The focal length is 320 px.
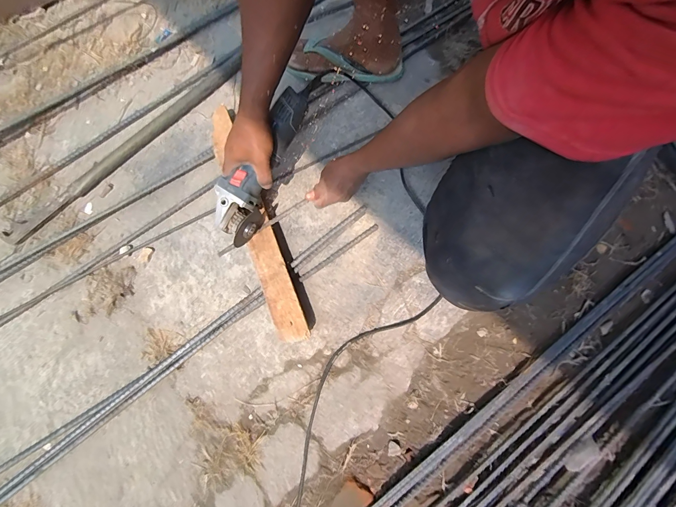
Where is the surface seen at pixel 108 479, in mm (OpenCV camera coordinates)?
(-421, 414, 586)

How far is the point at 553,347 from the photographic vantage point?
62.8 centimetres

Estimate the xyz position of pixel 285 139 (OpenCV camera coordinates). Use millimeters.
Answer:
(-92, -198, 555)

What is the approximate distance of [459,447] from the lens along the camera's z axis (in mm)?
580

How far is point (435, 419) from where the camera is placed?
1.991 feet

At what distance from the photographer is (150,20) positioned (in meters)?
0.757

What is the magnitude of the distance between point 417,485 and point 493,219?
51.1 centimetres

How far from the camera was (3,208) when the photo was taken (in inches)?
26.54

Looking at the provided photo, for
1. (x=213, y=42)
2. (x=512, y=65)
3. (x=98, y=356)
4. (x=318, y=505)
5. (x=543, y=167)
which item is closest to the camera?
(x=512, y=65)

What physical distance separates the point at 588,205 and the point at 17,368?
0.960 m

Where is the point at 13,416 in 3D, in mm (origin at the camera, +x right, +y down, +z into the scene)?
(-618, 311, 609)

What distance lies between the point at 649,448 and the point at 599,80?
0.745 m

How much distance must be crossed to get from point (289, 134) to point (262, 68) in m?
0.129

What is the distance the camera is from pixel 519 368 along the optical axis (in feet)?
2.038

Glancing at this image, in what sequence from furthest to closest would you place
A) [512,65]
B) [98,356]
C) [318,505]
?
[98,356]
[318,505]
[512,65]

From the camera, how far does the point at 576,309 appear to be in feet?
2.157

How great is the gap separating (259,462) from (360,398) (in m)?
0.215

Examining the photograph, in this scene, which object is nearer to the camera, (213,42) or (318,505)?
(318,505)

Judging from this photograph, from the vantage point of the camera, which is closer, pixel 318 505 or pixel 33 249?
pixel 318 505

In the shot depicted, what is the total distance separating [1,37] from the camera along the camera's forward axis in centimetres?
74.4

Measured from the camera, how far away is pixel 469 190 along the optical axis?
0.338 metres

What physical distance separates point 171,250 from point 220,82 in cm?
39.0
